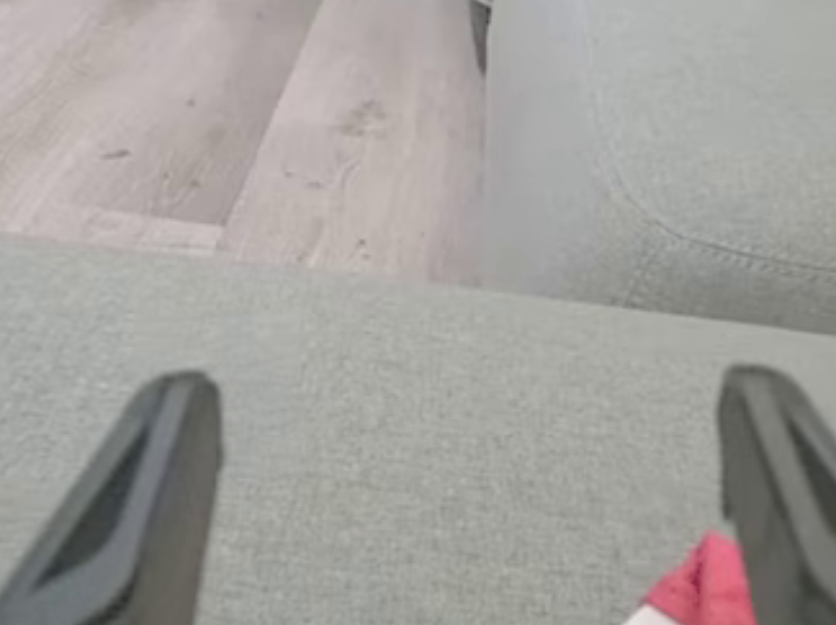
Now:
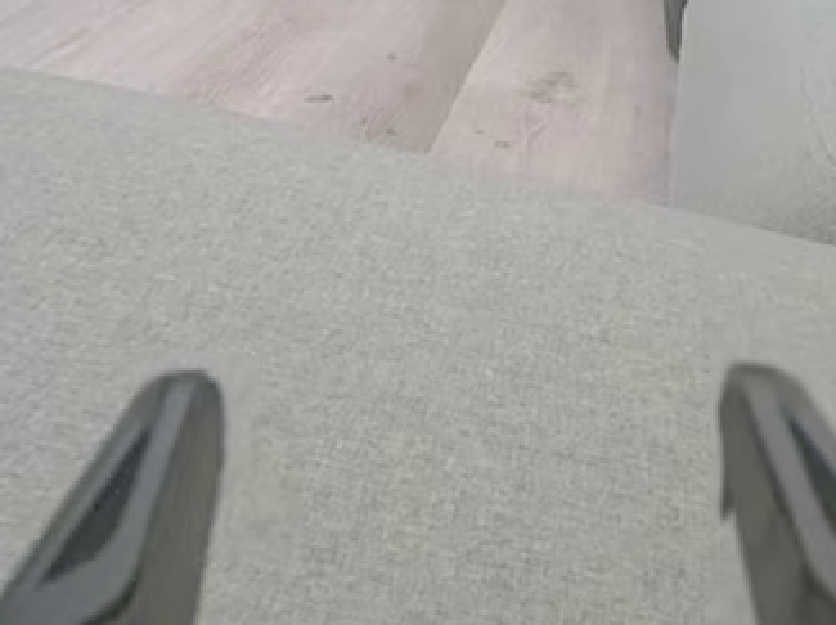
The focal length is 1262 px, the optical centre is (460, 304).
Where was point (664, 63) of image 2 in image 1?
[474, 83]
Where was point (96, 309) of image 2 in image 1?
out of view
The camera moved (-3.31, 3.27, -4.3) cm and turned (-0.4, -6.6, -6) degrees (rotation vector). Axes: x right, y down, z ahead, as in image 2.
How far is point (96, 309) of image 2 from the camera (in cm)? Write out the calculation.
Same point in image 1: out of view, so can't triangulate
Depth by eye ≈ 34.3 cm
